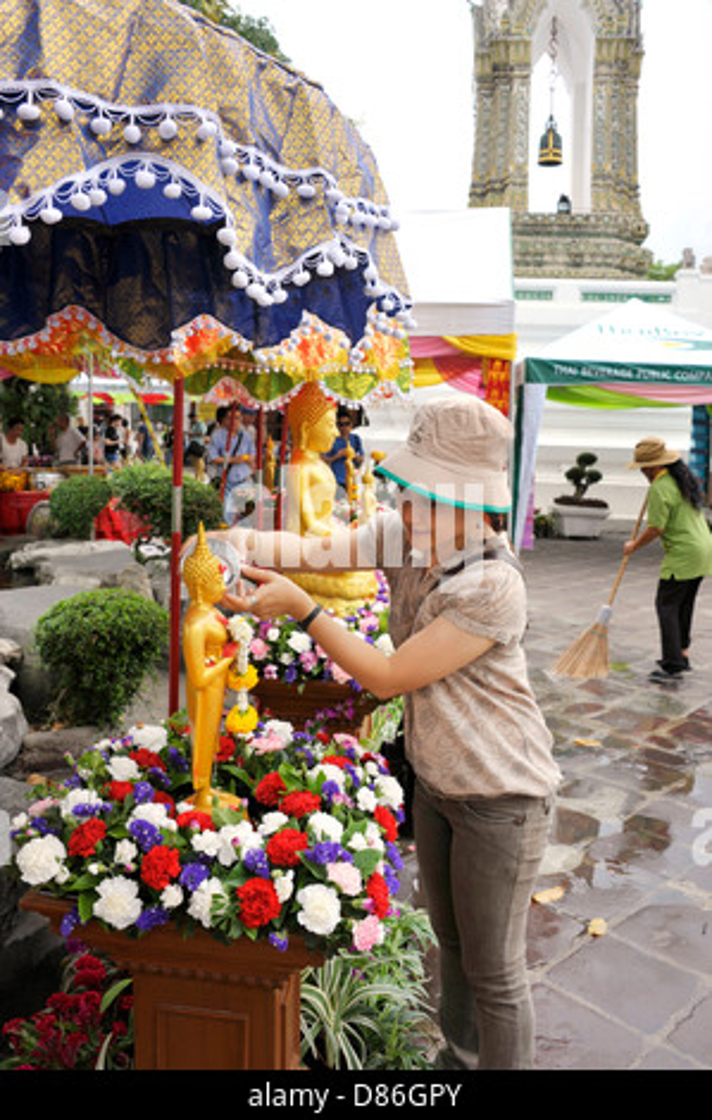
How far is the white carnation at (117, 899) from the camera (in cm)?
179.5
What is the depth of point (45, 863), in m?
1.89
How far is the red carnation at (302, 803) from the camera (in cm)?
207.2
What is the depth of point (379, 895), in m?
1.90
